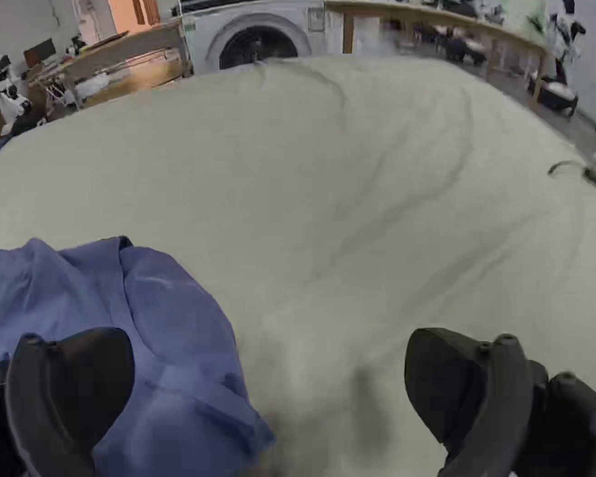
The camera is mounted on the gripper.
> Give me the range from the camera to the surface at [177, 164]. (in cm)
30.3
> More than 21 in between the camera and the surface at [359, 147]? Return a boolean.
False
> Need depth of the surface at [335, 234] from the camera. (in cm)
22.6
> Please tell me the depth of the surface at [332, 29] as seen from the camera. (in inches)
34.1
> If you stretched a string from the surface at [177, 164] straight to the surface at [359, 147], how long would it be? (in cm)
23.8
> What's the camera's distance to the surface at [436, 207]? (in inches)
9.5
